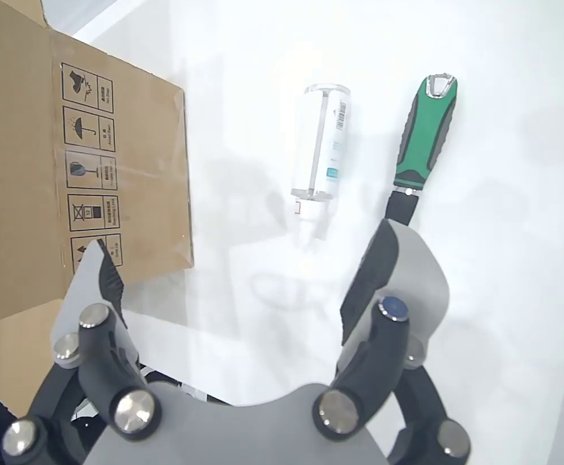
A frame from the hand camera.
- Kindly provide the distance between the box @ column 38, row 140 and the spot at pixel column 412, row 22. Roughly is fine. Answer in a sentence.
- The estimated distance from the spot at pixel column 412, row 22 to the box @ column 38, row 140 is 328 mm.
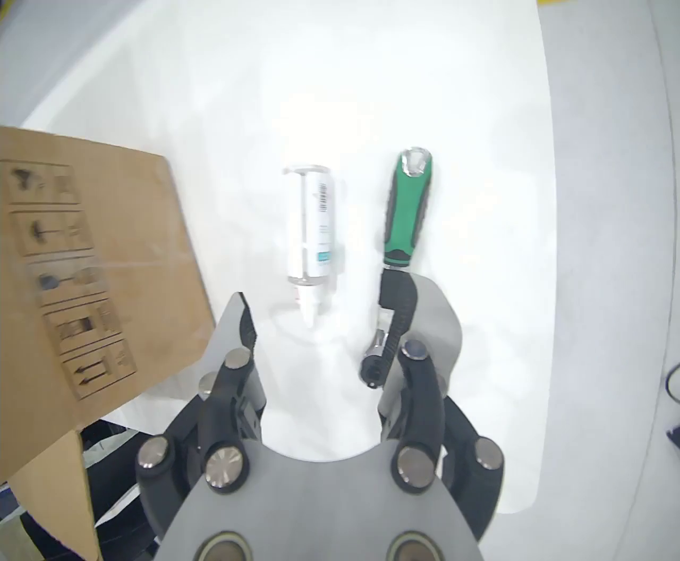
- Kindly provide the distance between the spot at pixel column 526, row 179 and the spot at pixel column 336, row 316. Roughly is fine. Answer in a sentence.
- The estimated distance from the spot at pixel column 336, row 316 to the spot at pixel column 526, row 179 is 196 mm.
